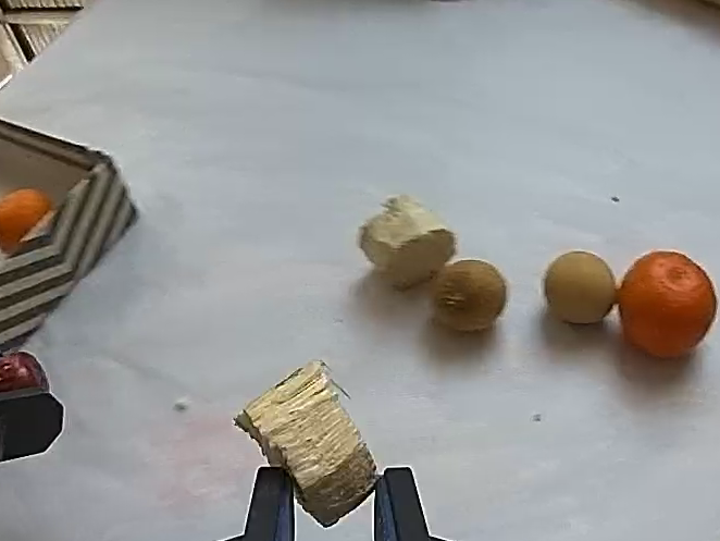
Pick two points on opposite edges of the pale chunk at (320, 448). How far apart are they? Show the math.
Real span ~ 2.6 cm
Edges: (274, 386), (361, 502)
Span in the image = sqrt((361 - 274)**2 + (502 - 386)**2) = 145 px
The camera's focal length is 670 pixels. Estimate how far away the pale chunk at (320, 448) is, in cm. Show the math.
Depth = focal length * real span / span in the image = 670 * 2.6 / 145 = 12.0 cm
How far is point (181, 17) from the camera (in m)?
0.405
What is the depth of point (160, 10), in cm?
42.0
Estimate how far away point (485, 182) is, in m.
0.262
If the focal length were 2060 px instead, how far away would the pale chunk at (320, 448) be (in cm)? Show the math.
Depth = focal length * real span / span in the image = 2060 * 2.6 / 145 = 36.9 cm
